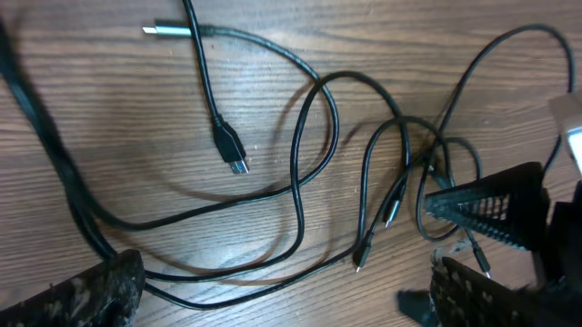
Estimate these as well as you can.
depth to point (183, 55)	7.8 inches
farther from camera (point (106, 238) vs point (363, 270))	point (363, 270)
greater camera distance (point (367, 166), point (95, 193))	point (367, 166)
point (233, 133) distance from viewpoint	8.4 inches
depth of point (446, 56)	10.2 inches
